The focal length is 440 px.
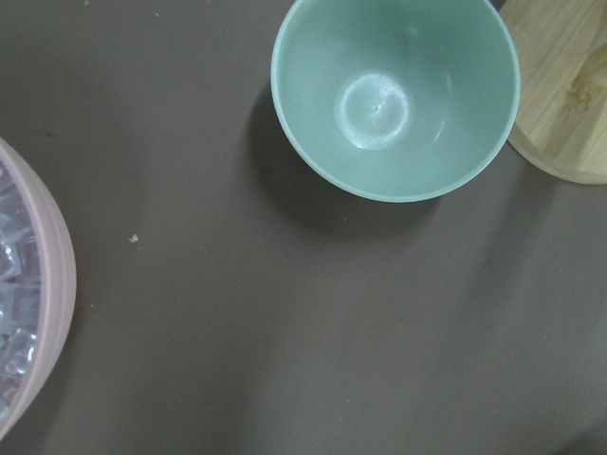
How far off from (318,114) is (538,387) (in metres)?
0.226

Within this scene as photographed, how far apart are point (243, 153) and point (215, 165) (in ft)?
0.064

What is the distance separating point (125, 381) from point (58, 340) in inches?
3.23

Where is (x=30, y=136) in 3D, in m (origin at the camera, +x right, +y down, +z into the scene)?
(-0.174, -0.057, 0.278)

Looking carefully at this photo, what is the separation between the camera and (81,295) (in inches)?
10.80

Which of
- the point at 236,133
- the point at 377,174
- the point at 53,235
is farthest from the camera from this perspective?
the point at 236,133

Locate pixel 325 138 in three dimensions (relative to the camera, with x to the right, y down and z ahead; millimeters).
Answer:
(13, -54, 271)

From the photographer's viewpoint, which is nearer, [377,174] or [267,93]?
[377,174]

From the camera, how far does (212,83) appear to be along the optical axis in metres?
0.286

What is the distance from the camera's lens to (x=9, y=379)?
196mm

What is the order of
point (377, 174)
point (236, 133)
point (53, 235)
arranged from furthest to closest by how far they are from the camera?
point (236, 133) > point (377, 174) > point (53, 235)

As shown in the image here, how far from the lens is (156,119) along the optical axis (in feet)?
0.927

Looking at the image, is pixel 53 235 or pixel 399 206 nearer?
pixel 53 235

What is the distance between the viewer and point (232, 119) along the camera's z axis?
0.935 feet

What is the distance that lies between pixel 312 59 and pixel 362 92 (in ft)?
0.130

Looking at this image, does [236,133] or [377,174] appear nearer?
[377,174]

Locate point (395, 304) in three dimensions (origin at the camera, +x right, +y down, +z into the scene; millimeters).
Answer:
(58, 51, 283)

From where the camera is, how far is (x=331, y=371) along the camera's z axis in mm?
279

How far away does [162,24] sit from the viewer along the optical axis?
11.27 inches

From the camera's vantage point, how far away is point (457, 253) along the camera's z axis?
28.7cm

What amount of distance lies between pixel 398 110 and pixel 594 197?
0.145m

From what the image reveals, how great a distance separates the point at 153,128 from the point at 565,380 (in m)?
0.314

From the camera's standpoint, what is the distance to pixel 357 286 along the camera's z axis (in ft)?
0.927
